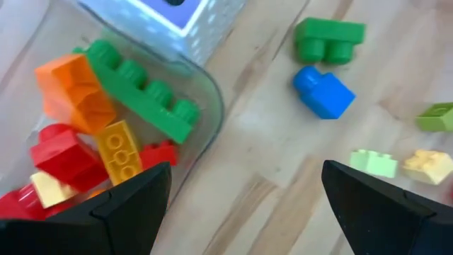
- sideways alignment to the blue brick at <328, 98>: 90 millimeters to the right
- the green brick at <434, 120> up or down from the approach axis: Down
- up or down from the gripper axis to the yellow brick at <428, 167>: Down
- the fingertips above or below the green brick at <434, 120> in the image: Below
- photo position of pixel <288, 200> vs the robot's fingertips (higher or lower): Lower
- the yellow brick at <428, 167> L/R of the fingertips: Right
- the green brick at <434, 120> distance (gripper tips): 263 millimeters
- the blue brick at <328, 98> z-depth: 230 millimeters
